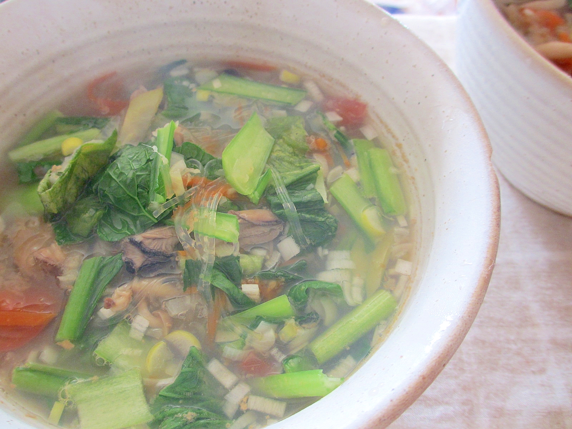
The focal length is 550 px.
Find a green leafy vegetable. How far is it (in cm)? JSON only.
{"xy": [126, 193], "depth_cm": 14.8}
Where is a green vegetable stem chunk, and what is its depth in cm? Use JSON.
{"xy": [247, 156], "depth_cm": 15.7}
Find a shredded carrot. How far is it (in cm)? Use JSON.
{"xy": [214, 317], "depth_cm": 14.6}
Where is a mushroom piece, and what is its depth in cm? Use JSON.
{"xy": [149, 248], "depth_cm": 14.6}
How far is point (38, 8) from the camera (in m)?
0.148
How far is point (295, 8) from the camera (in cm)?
15.8
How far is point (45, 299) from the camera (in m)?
0.146
